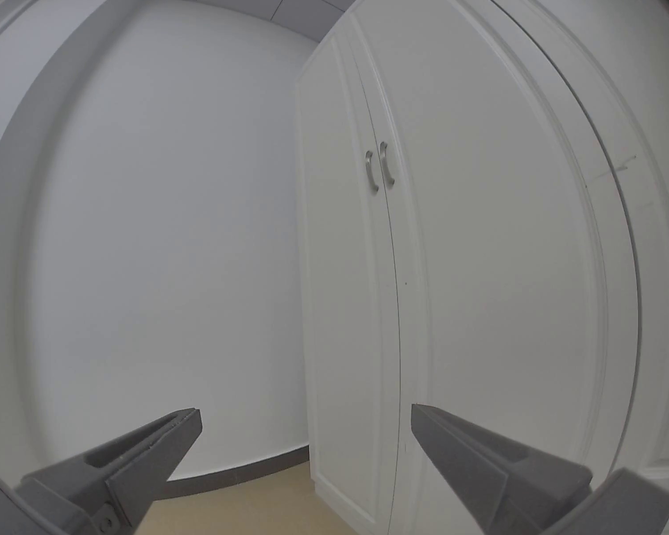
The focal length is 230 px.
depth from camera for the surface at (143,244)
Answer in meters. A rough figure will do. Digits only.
0.65
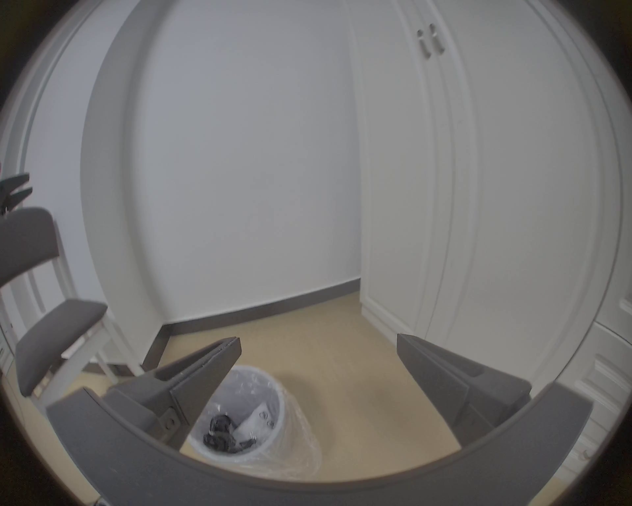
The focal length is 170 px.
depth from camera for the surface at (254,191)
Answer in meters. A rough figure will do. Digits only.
0.72
